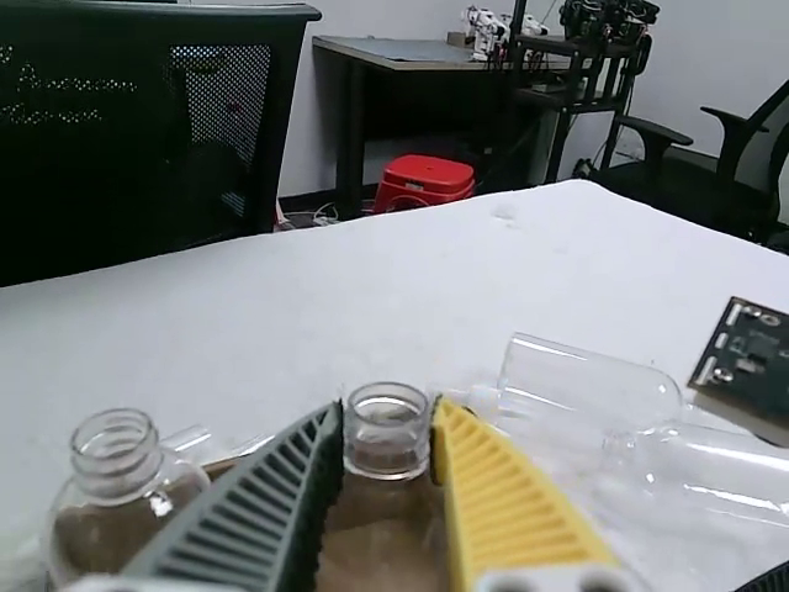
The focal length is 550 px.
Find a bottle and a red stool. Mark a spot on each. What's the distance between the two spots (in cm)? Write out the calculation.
Bottle: at (130, 484), depth ≈ 13.3 cm
Red stool: at (417, 181), depth ≈ 159.4 cm
Offset in the image plane ≈ 39.3 cm
Depth offset = 159.4 - 13.3 = 146.1 cm
Total distance = √(offset in the image plane² + depth offset²) = √(39.3² + 146.1²) = 151.3 cm
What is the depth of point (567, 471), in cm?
28.7
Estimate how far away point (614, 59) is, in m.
1.707
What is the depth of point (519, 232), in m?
0.547
